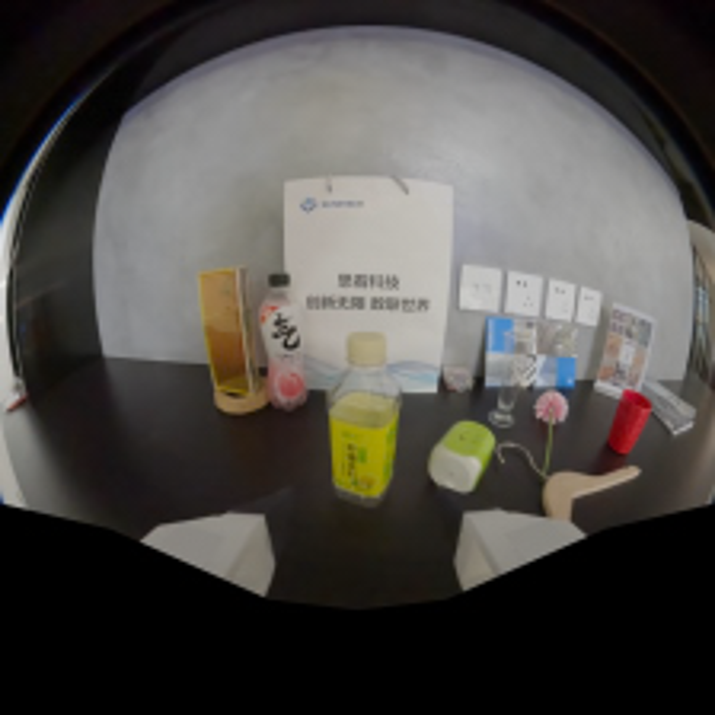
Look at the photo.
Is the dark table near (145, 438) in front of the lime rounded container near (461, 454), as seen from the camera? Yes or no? no
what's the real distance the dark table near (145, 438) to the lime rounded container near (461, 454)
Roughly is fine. 43 centimetres
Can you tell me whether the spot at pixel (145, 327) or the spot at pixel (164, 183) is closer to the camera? the spot at pixel (164, 183)
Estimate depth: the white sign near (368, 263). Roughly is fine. 40 centimetres
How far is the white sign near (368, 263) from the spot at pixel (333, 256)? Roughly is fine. 5 centimetres
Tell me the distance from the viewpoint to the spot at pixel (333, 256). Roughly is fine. 39 centimetres
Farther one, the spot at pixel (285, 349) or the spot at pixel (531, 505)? the spot at pixel (285, 349)
